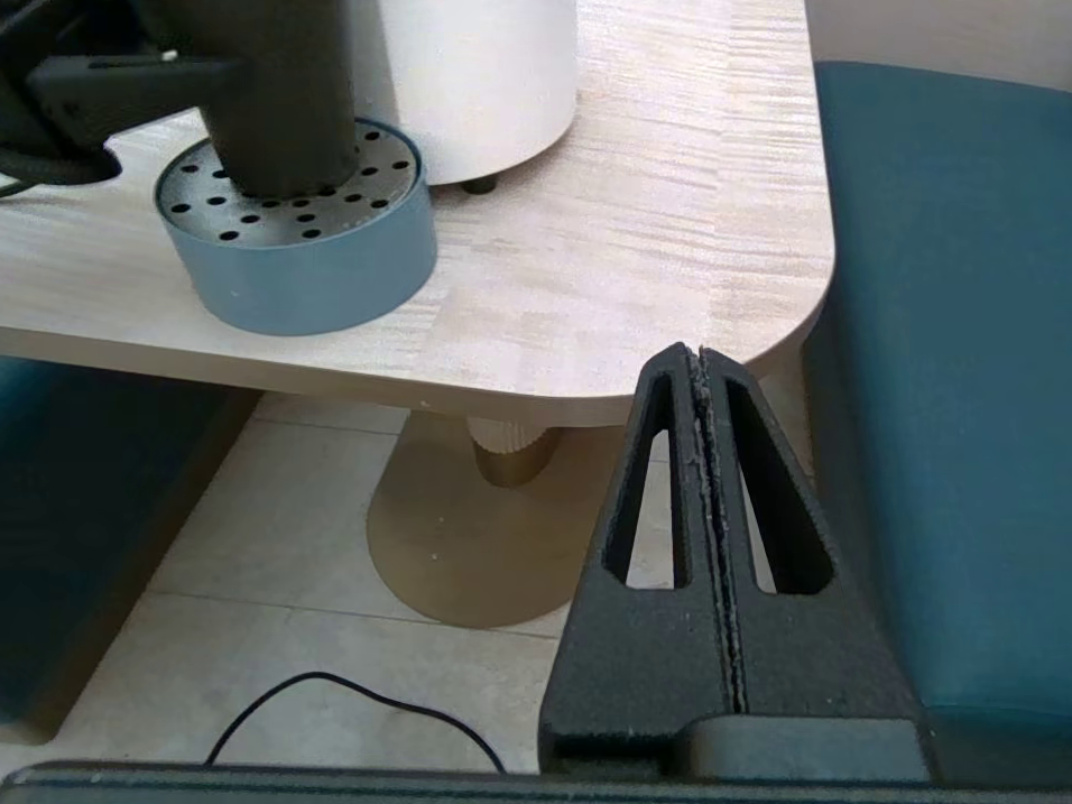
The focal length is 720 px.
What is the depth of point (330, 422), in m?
1.22
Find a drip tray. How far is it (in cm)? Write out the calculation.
Position in the image: (297, 261)
Opposite edges: (176, 251), (433, 212)
Size in pixels = sqrt((433 - 176)**2 + (251 - 212)**2) = 260 px
Real size ~ 11.5 cm
Distance = focal length * real size / size in pixels = 720 * 11.5 / 260 = 31.8 cm
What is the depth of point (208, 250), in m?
0.31
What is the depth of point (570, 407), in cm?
32.4
